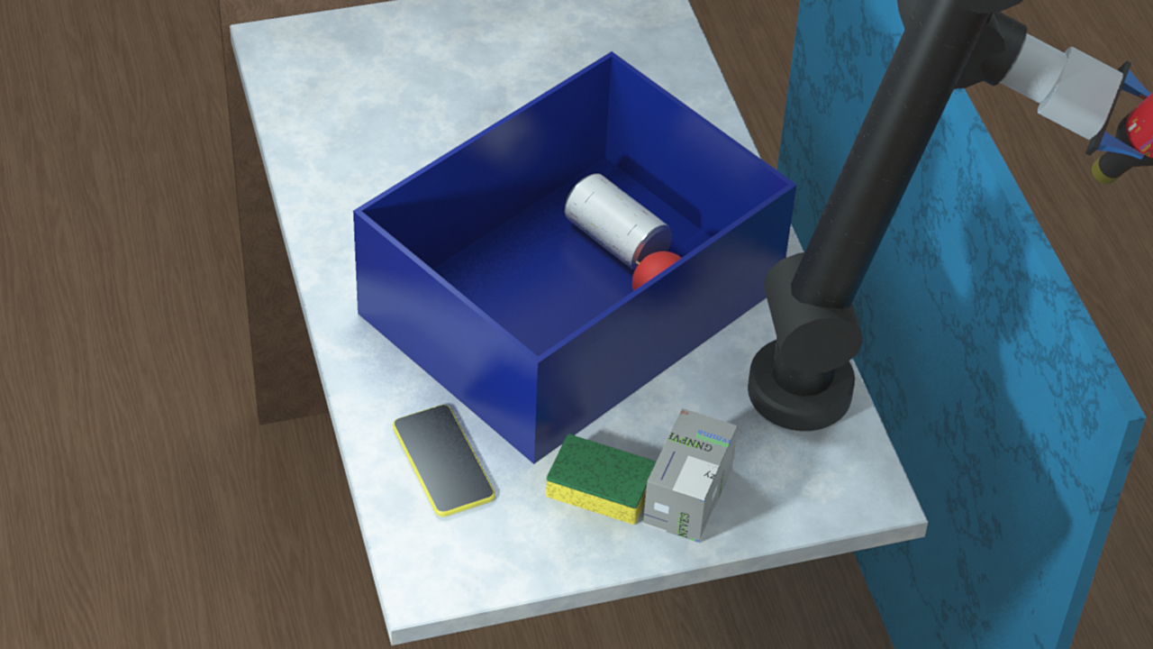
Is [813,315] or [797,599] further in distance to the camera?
[797,599]

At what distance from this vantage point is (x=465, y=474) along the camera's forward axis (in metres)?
2.64

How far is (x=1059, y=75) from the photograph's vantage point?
8.095 feet

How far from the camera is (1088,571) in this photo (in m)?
2.78

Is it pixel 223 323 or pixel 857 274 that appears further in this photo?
pixel 223 323

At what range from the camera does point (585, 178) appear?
2866 millimetres

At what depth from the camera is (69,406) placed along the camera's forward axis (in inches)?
147.24

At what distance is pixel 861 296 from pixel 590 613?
2.012 ft

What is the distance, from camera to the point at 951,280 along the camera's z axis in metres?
3.01

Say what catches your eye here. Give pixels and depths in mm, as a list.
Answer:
- phone (443, 461): 2650 mm
- box (690, 475): 2563 mm

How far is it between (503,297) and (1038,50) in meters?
0.70

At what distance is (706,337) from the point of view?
9.148ft

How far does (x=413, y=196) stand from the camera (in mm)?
2734

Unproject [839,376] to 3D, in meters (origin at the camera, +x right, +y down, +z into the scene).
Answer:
(0.296, 0.058, 2.718)

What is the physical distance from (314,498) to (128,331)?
0.46 meters

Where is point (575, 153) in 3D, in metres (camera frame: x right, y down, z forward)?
(-0.002, -0.207, 2.930)

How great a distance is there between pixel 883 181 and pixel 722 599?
3.997 ft

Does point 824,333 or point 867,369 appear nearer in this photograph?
point 824,333
